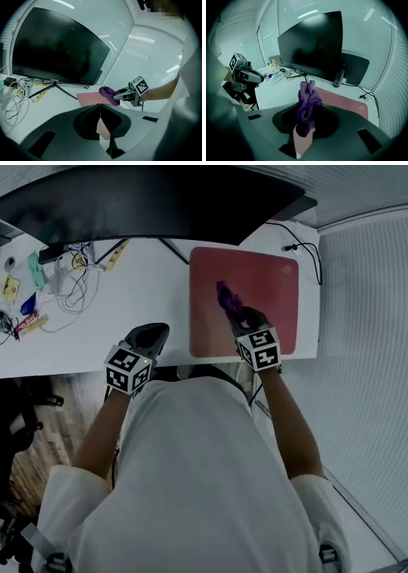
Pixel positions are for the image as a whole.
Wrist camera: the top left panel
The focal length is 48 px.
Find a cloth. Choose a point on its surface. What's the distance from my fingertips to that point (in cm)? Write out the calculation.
Where the fingertips would meet: pixel (103, 102), depth ~ 11.0 cm
Cloth: pixel (107, 92), depth ~ 26.2 cm
Forward = object depth - fingertip depth = 26.2 - 11.0 = 15.2 cm
Right of the fingertips ~ 3.2 cm
Down from the fingertips ~ 1.7 cm
Total distance = sqrt(forward**2 + right**2 + down**2) = sqrt(15.2**2 + 3.2**2 + 1.7**2) = 15.6 cm
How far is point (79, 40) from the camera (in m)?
0.21
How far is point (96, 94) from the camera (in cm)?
52.5
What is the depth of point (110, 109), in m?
0.07
